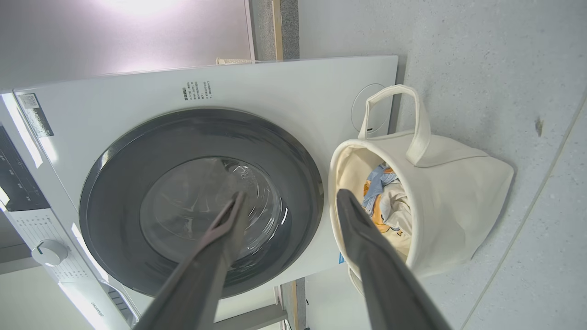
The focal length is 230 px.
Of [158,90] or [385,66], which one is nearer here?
[158,90]

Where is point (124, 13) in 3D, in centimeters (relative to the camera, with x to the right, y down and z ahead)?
(-80.6, -73.4, 105.0)

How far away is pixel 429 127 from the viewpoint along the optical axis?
316mm

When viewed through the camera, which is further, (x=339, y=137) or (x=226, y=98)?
(x=339, y=137)

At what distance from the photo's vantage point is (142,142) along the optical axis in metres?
0.36

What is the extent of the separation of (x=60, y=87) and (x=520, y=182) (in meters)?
0.74

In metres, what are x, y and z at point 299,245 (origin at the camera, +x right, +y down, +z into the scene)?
(0.023, 0.208, 0.575)

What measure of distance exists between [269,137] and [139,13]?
1.18m

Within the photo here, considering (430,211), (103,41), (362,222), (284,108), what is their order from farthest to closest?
(103,41)
(284,108)
(430,211)
(362,222)

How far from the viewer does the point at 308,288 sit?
1612 millimetres

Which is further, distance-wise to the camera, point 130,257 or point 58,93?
point 130,257

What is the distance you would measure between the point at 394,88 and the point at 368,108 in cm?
6.0

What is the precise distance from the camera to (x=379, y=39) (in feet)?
1.93

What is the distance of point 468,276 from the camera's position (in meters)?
0.47

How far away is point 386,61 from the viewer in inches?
19.67

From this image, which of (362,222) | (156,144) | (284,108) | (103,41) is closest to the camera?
(362,222)

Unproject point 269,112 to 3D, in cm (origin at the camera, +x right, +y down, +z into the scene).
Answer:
(-4.2, -10.3, 45.2)

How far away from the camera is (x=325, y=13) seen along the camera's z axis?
807mm

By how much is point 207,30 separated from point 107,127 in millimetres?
1071

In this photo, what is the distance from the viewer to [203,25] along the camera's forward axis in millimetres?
1183

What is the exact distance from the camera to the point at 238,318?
1.80 metres

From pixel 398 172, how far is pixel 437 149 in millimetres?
101

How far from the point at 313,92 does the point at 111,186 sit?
41.4cm
